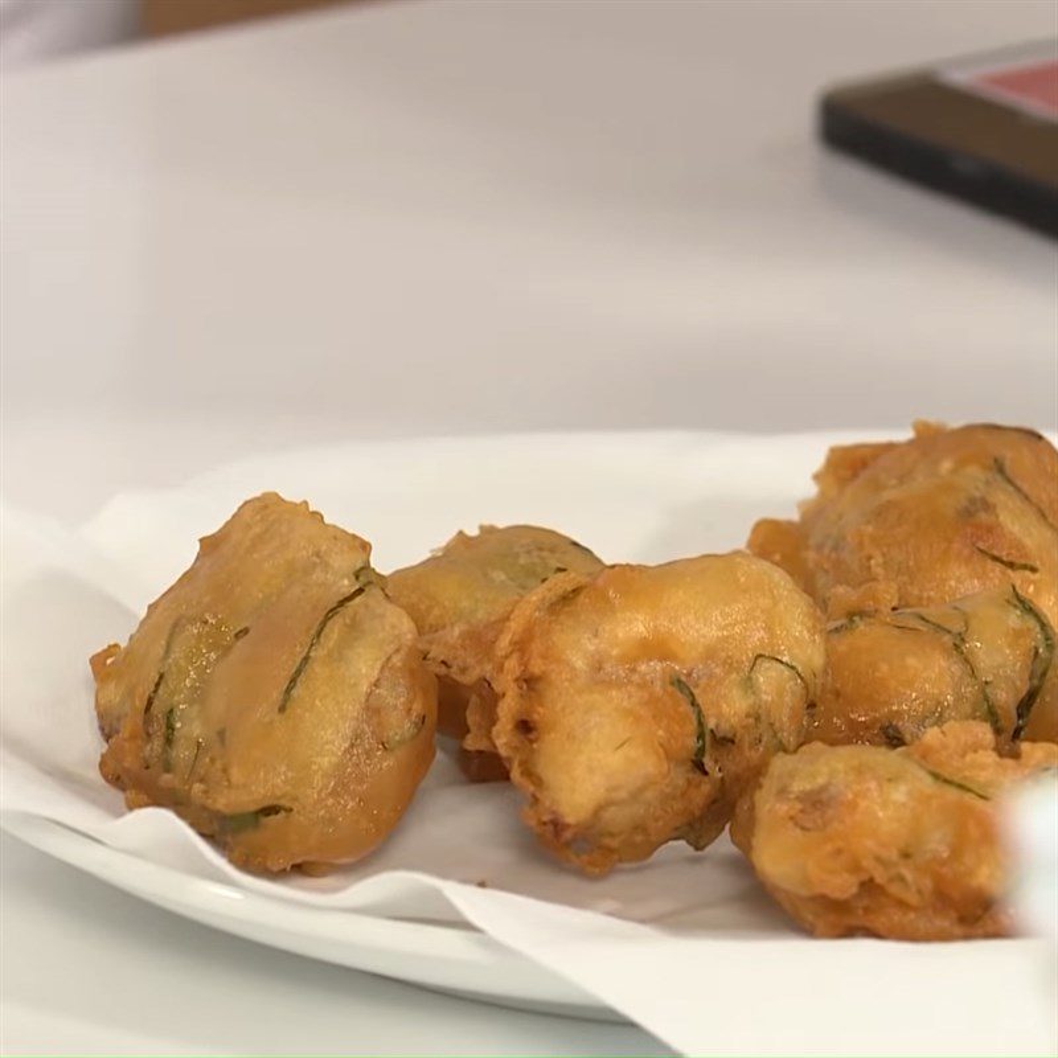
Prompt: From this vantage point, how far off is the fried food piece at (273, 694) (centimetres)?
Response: roughly 46.0 centimetres

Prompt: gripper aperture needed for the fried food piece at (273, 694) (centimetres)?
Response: roughly 5.3 centimetres

